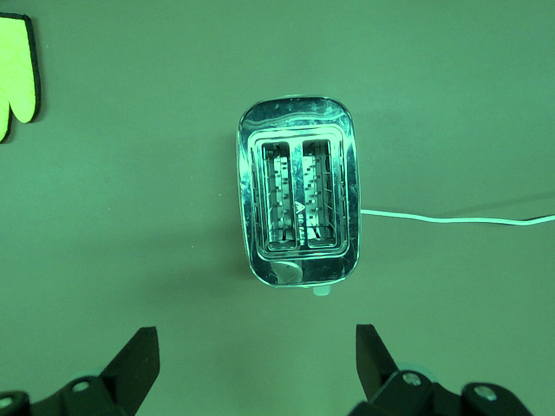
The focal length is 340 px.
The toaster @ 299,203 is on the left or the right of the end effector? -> Right.
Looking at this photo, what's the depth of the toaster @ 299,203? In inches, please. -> 17.2 inches.
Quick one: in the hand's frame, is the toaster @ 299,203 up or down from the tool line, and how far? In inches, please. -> 1.4 inches up.
